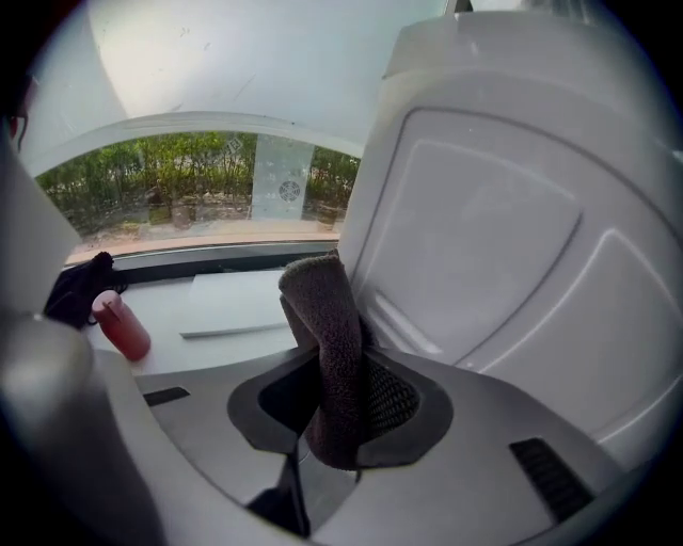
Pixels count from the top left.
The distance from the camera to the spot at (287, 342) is 32.0 cm.
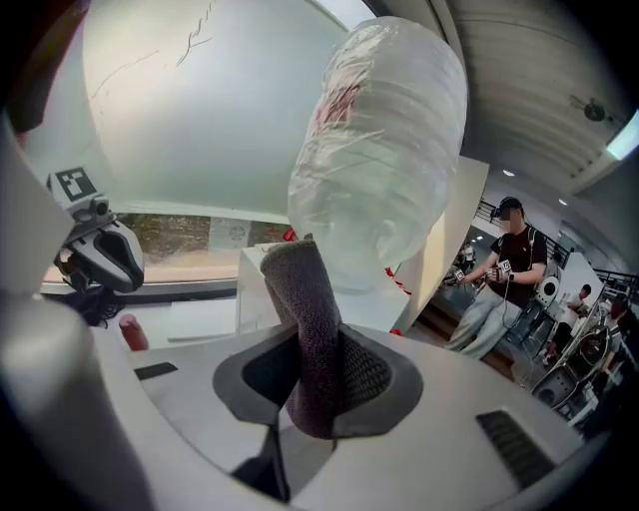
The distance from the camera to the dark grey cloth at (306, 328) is 8.6 cm.
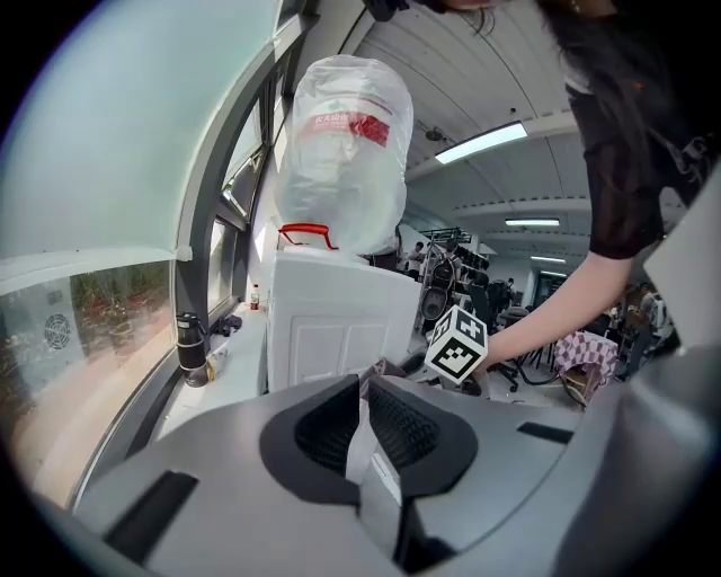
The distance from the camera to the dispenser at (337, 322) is 25.2 cm.
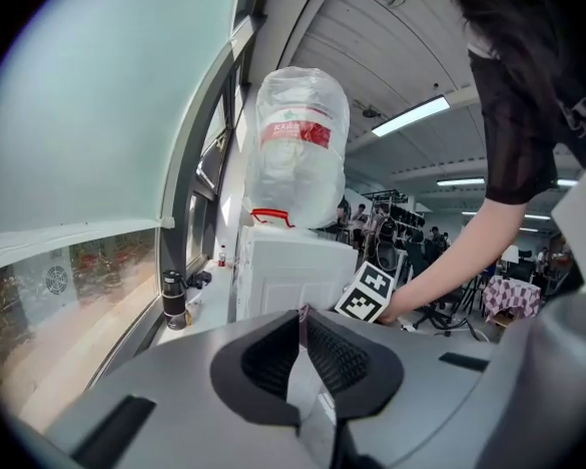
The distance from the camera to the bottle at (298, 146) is 31.4 cm.
